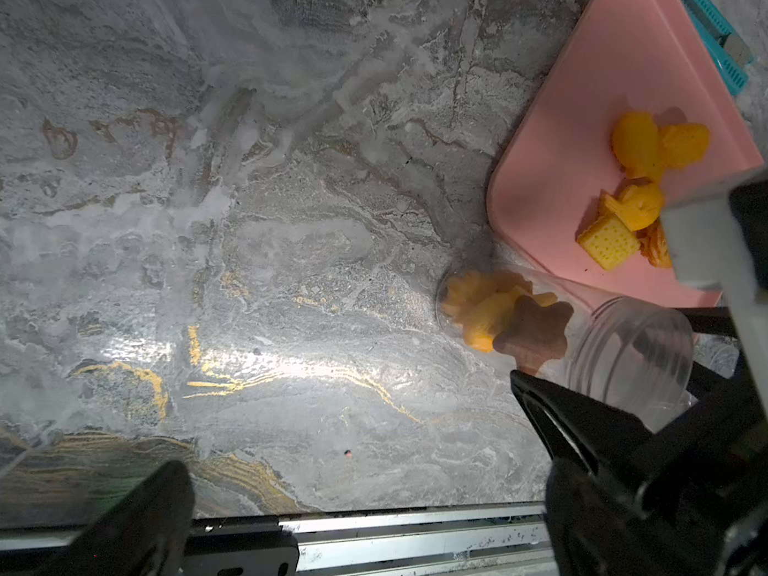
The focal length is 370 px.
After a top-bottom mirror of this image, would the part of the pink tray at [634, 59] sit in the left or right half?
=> right
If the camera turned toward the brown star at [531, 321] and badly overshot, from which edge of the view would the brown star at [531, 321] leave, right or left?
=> left
